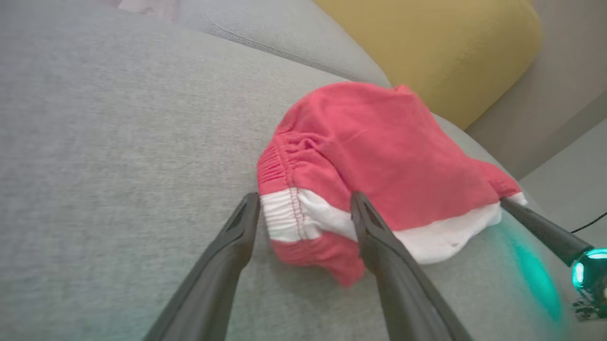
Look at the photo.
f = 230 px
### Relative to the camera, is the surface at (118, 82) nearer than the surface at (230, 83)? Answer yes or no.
yes

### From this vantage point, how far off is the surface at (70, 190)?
9.2 cm

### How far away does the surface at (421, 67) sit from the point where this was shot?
66.1 cm

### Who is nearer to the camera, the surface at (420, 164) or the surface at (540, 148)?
the surface at (420, 164)

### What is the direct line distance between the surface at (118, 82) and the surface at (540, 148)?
102.1 cm

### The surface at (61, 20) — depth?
16.2 cm

